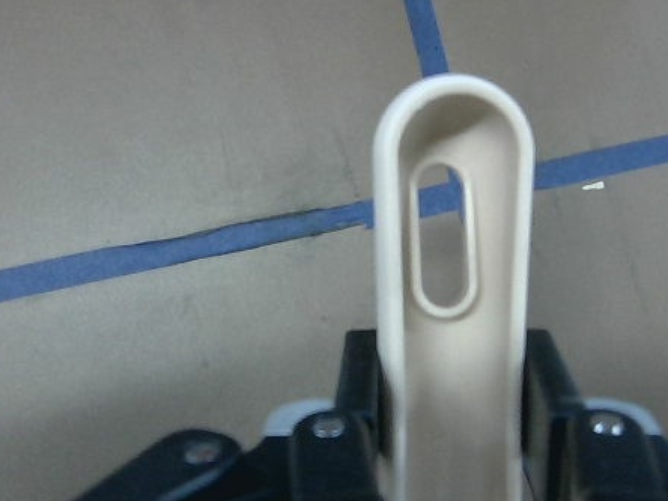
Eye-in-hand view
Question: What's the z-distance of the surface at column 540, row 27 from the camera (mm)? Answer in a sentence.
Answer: The surface at column 540, row 27 sits about 246 millimetres away.

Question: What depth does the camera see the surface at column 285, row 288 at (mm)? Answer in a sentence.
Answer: The surface at column 285, row 288 sits about 235 millimetres away.

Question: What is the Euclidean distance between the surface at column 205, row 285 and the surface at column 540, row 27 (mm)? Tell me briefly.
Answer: Somewhere around 151 millimetres.

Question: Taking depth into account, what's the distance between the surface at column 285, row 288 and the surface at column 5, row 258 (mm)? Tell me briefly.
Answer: roughly 92 millimetres

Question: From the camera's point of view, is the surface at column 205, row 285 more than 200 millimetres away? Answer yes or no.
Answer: Yes.

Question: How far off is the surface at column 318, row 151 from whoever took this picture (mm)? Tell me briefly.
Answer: 241 millimetres or so.

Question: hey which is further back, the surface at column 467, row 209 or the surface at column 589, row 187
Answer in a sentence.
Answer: The surface at column 589, row 187 is further.

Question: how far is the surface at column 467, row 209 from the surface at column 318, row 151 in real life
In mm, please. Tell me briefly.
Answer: Around 96 millimetres, point to point.

